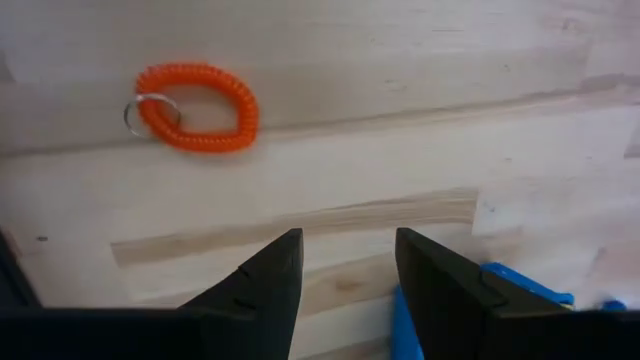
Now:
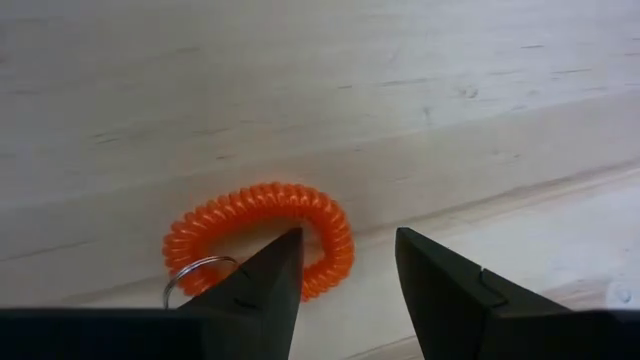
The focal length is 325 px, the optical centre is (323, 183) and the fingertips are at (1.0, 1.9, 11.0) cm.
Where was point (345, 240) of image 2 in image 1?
[253, 123]
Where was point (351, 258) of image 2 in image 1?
[254, 136]
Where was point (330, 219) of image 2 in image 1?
[246, 105]
